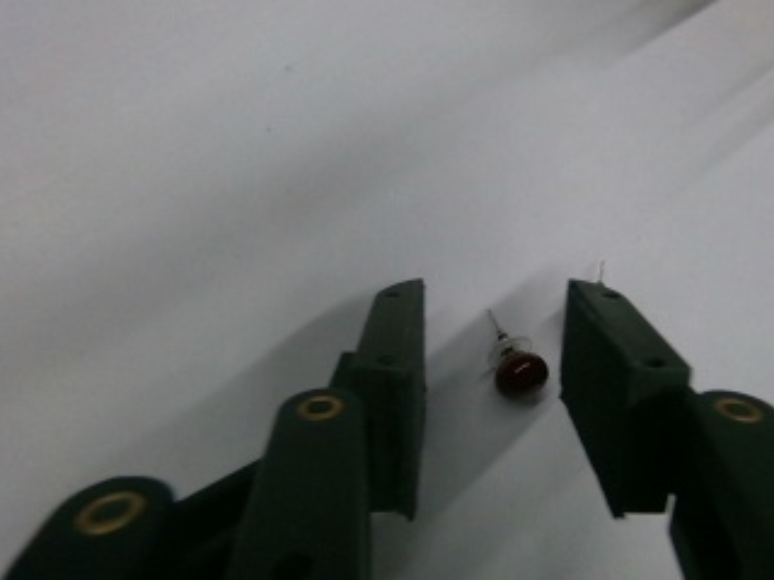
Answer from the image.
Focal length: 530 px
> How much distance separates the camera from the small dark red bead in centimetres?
11.8 cm.
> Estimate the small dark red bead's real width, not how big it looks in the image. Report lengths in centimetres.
1.2 cm.
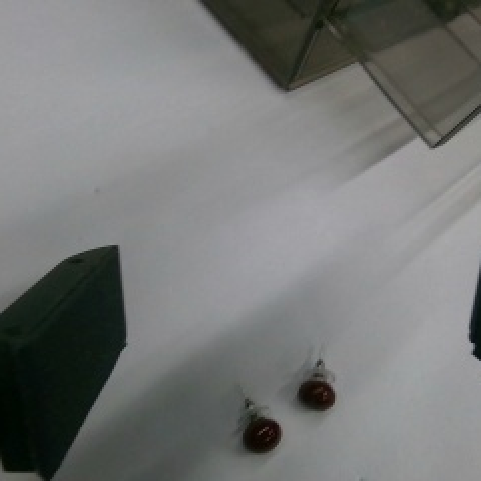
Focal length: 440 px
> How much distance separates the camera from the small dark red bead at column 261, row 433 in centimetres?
13.0 cm.
